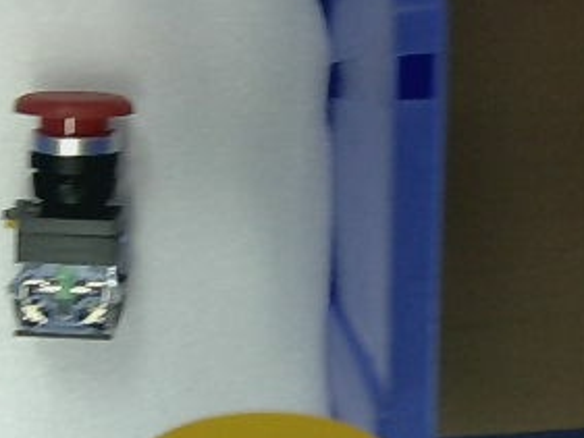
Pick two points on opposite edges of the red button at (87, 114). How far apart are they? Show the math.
Real span ≈ 3.5 cm
Opposite edges: (19, 114), (131, 114)
Span in pixels = 131 - 19 = 112 px
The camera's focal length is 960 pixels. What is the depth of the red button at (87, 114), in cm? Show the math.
Distance = focal length × real span / span in pixels = 960 × 3.5 / 112 = 30.0 cm
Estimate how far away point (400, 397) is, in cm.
23.6
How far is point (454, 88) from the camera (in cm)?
35.8
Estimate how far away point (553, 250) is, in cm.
36.9
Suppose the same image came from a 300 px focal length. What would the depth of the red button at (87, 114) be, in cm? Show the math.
Distance = focal length × real span / span in pixels = 300 × 3.5 / 112 = 9.4 cm
